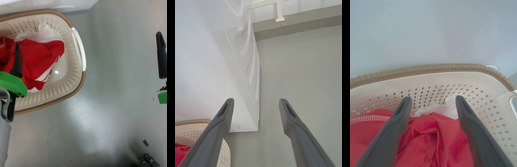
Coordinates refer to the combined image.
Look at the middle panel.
Relative to the camera, is the point at 296,71 farther off than the washing machine at 197,58? -> yes
If you measured straight from the point at 218,26 to the washing machine at 197,58 with a ruler, what would you get? Round it. -> Roughly 6 cm.
How much distance separates the camera from the point at 218,26? Round it. -> Somewhere near 16 cm.
